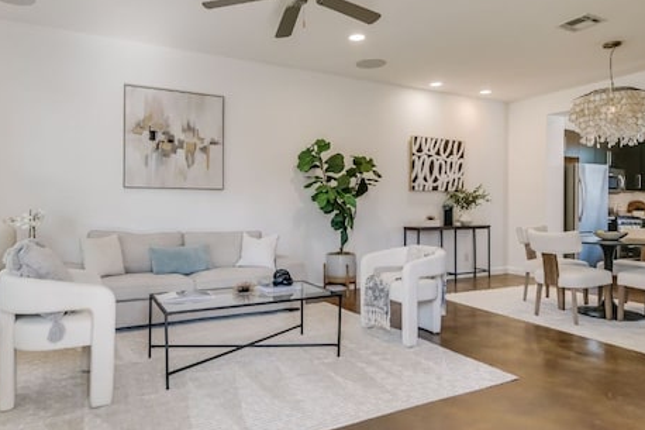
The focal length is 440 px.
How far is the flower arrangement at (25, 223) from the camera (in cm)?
397.9
